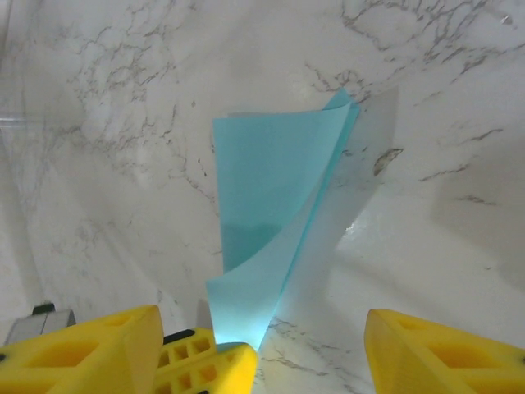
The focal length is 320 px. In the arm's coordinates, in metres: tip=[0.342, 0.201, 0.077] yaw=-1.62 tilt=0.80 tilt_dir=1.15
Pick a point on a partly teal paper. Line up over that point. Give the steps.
Partly teal paper: at (276, 160)
Where the gripper would land: (368, 266)
Offset right in the picture: about -0.040 m
Offset up in the picture: about 0.045 m
Picture right, in the arm's axes = (cos(yaw), sin(yaw)) = (cos(-1.62), sin(-1.62)) = (-0.049, -0.999)
Picture up, in the arm's axes = (-sin(yaw), cos(yaw)) = (0.999, -0.049)
Move = offset right * picture right + offset up * picture up = -0.040 * (-0.049, -0.999) + 0.045 * (0.999, -0.049) = (0.047, 0.038) m
New position = tip + move = (0.342, 0.201) + (0.047, 0.038) = (0.389, 0.239) m
Distance to move = sqrt(0.047^2 + 0.038^2) = 0.060 m
Already lined up (within 0.02 m)? 0.060 >= 0.02, so no
